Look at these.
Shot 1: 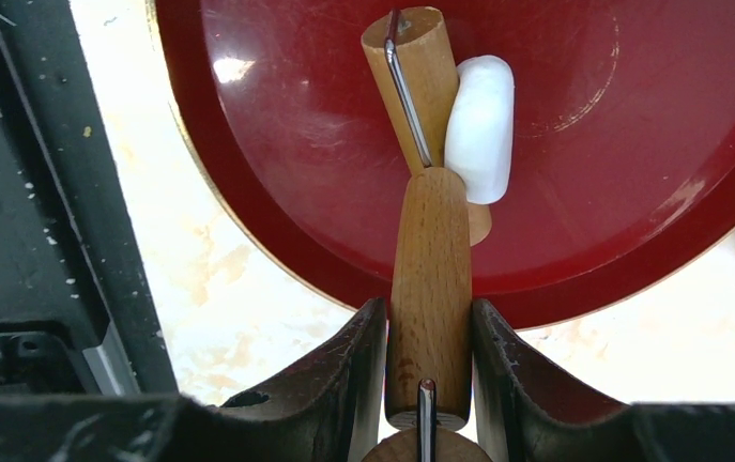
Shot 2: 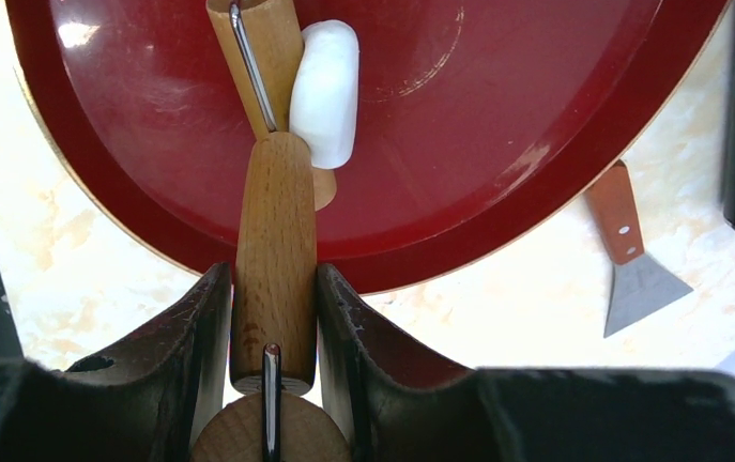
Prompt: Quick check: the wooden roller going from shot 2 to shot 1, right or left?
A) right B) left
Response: A

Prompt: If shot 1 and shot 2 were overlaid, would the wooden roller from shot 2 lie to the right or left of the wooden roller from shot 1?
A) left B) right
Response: A

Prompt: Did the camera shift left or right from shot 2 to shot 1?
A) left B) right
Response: A

